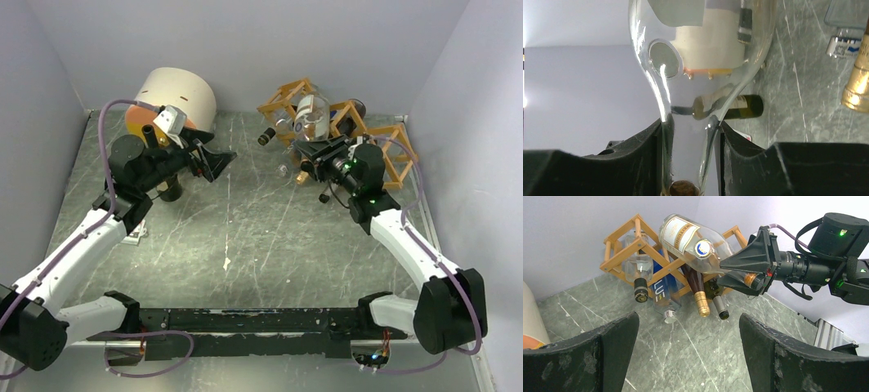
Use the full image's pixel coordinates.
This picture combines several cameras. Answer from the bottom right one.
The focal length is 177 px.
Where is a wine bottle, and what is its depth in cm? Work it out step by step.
Location: (694, 241)
Edges: (702, 273), (721, 235)
Size in pixels = √((721 - 702)² + (273 - 235)²) = 42 px
Real size ≈ 8.4 cm
Depth = focal length × real size / size in pixels = 177 × 8.4 / 42 = 35.4 cm
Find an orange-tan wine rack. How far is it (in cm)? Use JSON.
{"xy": [623, 253], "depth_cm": 40.1}
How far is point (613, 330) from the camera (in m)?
0.102
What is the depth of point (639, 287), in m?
0.384
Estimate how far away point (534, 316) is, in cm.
29.3
